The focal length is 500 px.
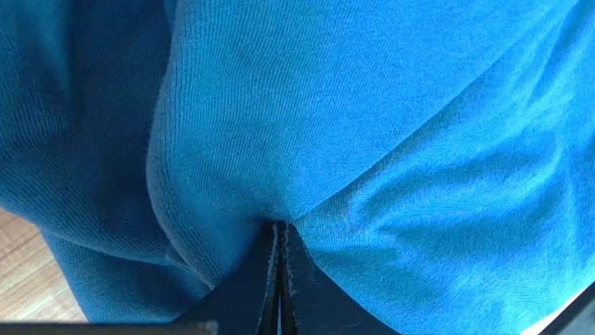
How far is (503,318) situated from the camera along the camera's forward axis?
8.14 inches

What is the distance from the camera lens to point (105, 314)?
0.410 feet

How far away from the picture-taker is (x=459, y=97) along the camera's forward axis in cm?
16.2

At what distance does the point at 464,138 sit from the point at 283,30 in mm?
85

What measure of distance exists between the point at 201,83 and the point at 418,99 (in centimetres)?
6.6

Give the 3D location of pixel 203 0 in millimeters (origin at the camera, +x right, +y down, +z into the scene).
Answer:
(-19, -33, 98)

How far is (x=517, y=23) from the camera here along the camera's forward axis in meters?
0.15

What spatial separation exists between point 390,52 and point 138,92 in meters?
0.06

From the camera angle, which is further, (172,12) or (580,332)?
(580,332)

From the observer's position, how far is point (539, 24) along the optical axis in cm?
16.9

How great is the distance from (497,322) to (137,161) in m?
0.17

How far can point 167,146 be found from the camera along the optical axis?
0.341ft

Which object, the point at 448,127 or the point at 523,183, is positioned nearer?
the point at 448,127

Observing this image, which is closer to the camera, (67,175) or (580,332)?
(67,175)

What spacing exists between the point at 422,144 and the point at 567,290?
125 mm

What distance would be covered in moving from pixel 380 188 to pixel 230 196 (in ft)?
0.18

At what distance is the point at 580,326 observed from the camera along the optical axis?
0.39m

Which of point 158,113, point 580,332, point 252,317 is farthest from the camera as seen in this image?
point 580,332

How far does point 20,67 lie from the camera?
90mm

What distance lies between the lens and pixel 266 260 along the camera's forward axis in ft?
0.37

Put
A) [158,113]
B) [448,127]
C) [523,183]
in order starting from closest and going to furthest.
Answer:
[158,113], [448,127], [523,183]

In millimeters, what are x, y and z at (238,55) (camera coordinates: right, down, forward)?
(-13, -24, 108)

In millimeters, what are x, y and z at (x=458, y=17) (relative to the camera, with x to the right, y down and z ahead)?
(44, -41, 137)
